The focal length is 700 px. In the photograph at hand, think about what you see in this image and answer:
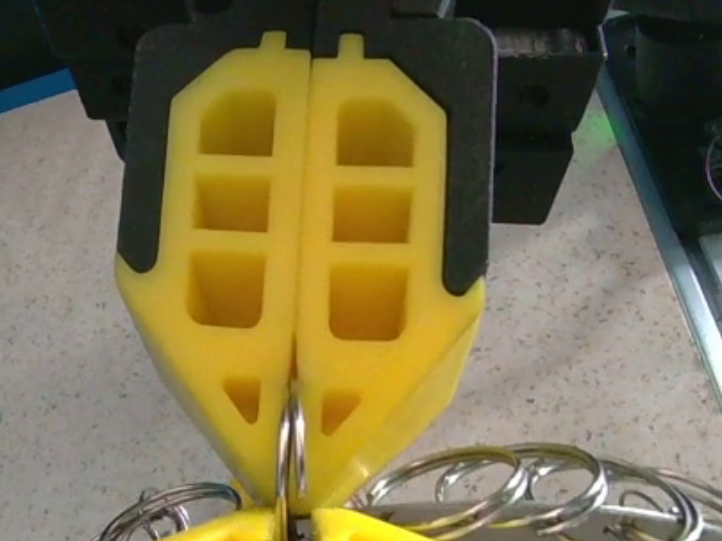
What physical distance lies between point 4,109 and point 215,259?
2.532 feet

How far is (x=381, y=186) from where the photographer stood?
0.310ft

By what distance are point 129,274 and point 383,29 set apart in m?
0.049

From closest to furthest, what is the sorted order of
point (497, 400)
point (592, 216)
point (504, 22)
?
point (504, 22) < point (497, 400) < point (592, 216)

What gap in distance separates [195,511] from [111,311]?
0.576 ft

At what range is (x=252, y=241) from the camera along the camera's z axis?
0.092 metres

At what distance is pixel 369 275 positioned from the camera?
0.306 feet

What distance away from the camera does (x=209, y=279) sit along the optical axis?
9.5cm

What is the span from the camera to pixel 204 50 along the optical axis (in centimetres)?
10.0

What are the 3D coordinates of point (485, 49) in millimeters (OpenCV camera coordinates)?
(17, -31, 100)

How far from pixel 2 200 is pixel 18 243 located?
0.253 feet

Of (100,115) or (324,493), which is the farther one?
(100,115)

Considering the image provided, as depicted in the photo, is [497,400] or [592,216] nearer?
[497,400]

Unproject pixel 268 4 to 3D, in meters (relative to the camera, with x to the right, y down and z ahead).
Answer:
(-0.014, -0.040, 0.105)

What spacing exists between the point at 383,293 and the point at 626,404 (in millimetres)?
276

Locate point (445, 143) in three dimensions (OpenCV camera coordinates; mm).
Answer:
(11, -17, 96)

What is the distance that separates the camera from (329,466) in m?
0.088

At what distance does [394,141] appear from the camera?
3.98 inches

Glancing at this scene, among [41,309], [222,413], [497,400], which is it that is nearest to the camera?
[222,413]

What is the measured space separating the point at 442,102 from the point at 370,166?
1.4 cm

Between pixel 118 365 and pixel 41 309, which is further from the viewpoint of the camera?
pixel 41 309

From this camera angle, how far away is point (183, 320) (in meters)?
0.090

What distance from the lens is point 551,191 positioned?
0.151 meters
